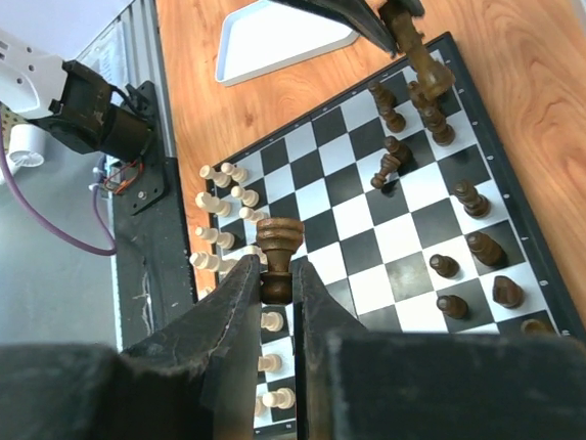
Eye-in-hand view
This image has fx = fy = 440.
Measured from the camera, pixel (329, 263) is 37 cm away.
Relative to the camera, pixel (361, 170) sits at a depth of 38 cm.
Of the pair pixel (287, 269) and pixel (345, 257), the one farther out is pixel (345, 257).
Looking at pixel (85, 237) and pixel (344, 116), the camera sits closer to pixel (344, 116).
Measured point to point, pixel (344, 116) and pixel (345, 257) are 13 cm apart.
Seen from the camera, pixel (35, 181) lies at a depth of 76 cm.
